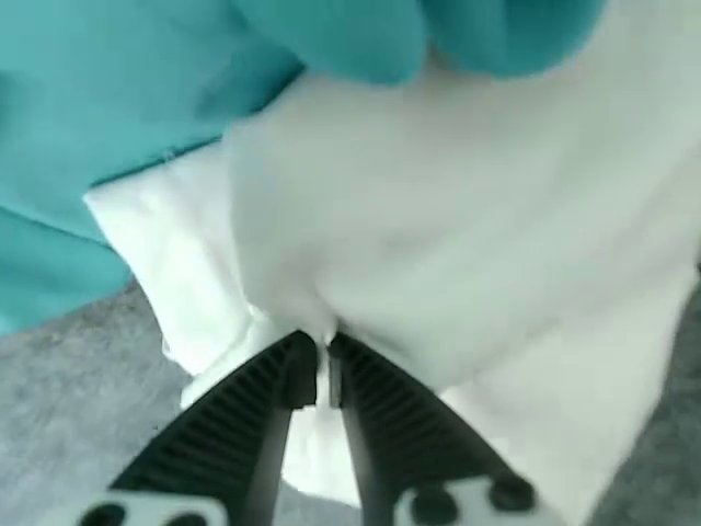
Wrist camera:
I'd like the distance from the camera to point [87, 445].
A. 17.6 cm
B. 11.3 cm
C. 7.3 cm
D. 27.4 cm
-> A. 17.6 cm
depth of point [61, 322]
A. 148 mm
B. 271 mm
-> A. 148 mm
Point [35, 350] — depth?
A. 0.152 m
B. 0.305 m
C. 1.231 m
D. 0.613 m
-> A. 0.152 m
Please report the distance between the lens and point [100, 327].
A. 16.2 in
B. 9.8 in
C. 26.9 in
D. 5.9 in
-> D. 5.9 in
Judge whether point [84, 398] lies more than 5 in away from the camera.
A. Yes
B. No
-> A. Yes
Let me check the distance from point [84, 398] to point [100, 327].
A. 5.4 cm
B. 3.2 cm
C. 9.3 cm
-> B. 3.2 cm
